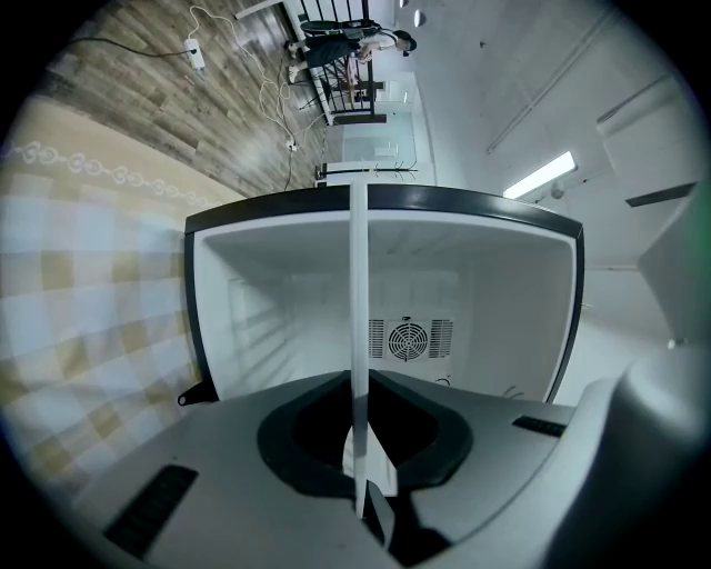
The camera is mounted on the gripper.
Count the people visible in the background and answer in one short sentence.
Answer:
There is one person visible.
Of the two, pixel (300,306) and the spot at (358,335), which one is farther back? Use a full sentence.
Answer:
Between pixel (300,306) and the spot at (358,335), the more distant from the lens is pixel (300,306).
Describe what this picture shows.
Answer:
A wide-angle view from a gripper shows the open, white interior of a small fridge-like appliance beside a checkered cloth, with a person and a wood-look floor in the background.
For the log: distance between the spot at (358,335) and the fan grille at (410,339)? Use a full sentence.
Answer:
The fan grille at (410,339) lies at a distance from the spot at (358,335) of about 17.1 centimetres.
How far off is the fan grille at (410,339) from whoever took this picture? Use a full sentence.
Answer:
The camera is separated from the fan grille at (410,339) by 23.0 centimetres.
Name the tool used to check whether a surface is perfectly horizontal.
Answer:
A spirit level
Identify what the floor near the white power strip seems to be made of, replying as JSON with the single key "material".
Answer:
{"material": "wood or wood-look planks"}
